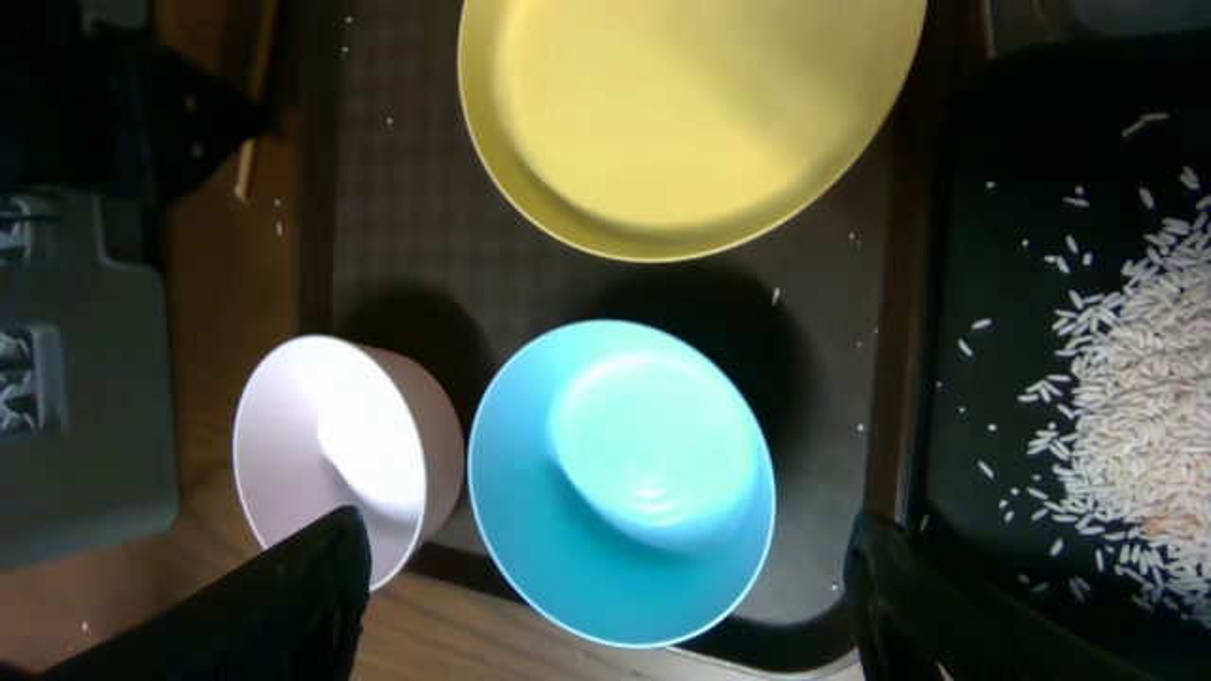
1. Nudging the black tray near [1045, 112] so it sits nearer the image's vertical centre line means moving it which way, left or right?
Left.
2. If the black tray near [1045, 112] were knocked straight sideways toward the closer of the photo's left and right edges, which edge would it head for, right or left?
Right.
